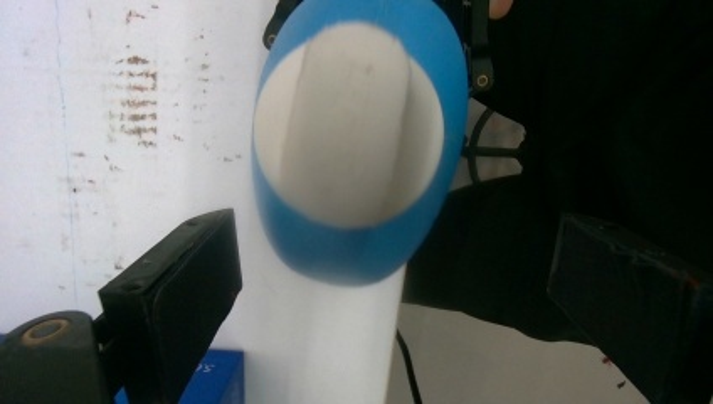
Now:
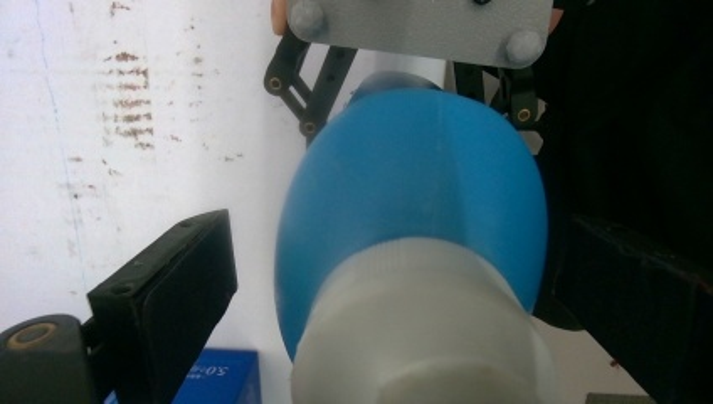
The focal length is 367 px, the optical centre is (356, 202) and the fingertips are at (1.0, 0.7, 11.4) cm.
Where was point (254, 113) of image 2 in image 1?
[253, 118]
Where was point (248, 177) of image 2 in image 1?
[245, 177]
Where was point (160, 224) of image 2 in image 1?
[156, 221]
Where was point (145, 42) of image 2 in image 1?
[156, 48]
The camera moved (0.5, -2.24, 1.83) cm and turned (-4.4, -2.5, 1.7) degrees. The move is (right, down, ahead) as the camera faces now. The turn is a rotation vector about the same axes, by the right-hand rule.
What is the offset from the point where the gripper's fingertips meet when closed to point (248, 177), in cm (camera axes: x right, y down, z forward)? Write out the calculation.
Match in image 1: (245, 177)
Lens distortion: small
Corrected for the turn = (245, 177) rotated by (4.4, 2.5, -1.7) degrees = (260, 152)
Shift in y = 152 − 177 = -25 px
Pixels from centre = 152 − 202 = -50 px
Depth = (focal length × move down − pixels from centre × move ahead) / shift = (367 × (-2.24) − (-50) × 1.83) / (-25) = (-822.08 − (-91.5)) / (-25) = -730.58 / (-25) = 29.2 cm
Right of the camera = (x − centre x) × depth / focal length = (248 − 356) × 29.2 / 367 = -8.6 cm
Down from the camera = (y − centre y) × depth / focal length = (177 − 202) × 29.2 / 367 = -2.0 cm
Offset = (right, down, depth) − fingertips = (-8.6, -2.0, 29.2) − (1.0, 0.7, 11.4) = (-9.6, -2.7, 17.8) cm
Between the fingers? no
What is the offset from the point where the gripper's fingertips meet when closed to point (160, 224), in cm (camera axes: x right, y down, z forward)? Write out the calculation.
Match in image 1: (156, 221)
Lens distortion: small
Corrected for the turn = (156, 221) rotated by (4.4, 2.5, -1.7) degrees = (177, 198)
Shift in y = 198 − 224 = -26 px
Pixels from centre = 198 − 202 = -4 px
Depth = (focal length × move down − pixels from centre × move ahead) / shift = (367 × (-2.24) − (-4) × 1.83) / (-26) = (-822.08 − (-7.32)) / (-26) = -814.76 / (-26) = 31.3 cm
Right of the camera ≈ -16.9 cm
Down from the camera ≈ 1.9 cm
Offset = (right, down, depth) − fingertips = (-16.9, 1.9, 31.3) − (1.0, 0.7, 11.4) = (-17.9, 1.2, 19.9) cm
Between the fingers? no
